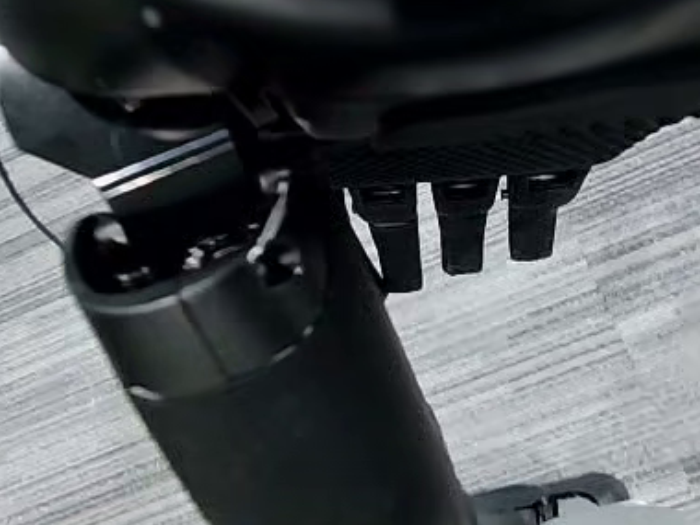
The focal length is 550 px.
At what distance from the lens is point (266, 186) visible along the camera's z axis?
0.069 meters

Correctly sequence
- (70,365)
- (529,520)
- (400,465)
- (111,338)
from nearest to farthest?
(111,338) < (400,465) < (529,520) < (70,365)

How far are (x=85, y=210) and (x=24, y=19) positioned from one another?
2.674 ft

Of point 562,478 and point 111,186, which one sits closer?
point 111,186

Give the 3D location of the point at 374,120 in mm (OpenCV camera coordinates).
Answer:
(3, -15, 62)

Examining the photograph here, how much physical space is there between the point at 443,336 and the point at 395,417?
0.567 m

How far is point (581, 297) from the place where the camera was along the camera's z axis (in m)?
0.610

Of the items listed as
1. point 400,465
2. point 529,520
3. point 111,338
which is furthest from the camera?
point 529,520

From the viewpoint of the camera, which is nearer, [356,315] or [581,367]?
[356,315]

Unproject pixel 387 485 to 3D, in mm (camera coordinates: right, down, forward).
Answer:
(6, 33, 81)

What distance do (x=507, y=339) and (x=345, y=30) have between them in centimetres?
60.2

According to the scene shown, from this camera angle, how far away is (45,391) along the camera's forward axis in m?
0.749

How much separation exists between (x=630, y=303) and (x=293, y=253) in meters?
0.619

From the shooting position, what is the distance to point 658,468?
1.814ft

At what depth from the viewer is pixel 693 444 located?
551 mm

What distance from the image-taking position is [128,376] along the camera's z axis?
0.209 ft

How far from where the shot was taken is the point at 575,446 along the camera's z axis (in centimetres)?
57.6

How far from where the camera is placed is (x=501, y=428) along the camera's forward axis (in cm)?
59.5

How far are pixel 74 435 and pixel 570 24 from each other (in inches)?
31.72

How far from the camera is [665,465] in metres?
0.553

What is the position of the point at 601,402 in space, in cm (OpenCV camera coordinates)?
(27.4, 15.2, 58.0)

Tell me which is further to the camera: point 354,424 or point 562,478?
point 562,478
